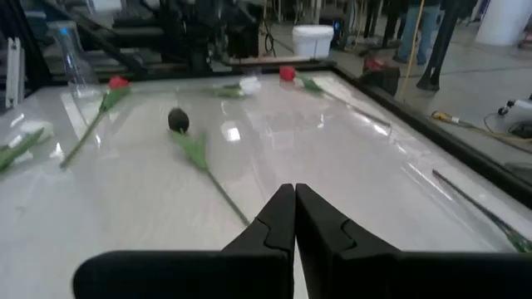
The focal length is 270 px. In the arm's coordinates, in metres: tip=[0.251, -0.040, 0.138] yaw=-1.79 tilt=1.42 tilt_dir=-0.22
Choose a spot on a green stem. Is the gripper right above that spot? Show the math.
Green stem: pixel (65, 163)
Where the gripper would land: below the picture
Error right in the picture ~ -0.289 m
Error up in the picture ~ 0.220 m
Picture right, in the arm's axes = (cos(yaw), sin(yaw)) = (cos(-1.79), sin(-1.79)) = (-0.217, -0.976)
Picture up, in the arm's axes = (-sin(yaw), cos(yaw)) = (0.976, -0.217)
Move = error right * picture right + error up * picture up = -0.289 * (-0.217, -0.976) + 0.220 * (0.976, -0.217) = (0.277, 0.234) m
Target = tip + move = (0.251, -0.040) + (0.277, 0.234) = (0.528, 0.194) m
Distance to move = sqrt(0.277**2 + 0.234**2) = 0.363 m
Lined up (within 0.02 m)? 0.363 >= 0.02, so no
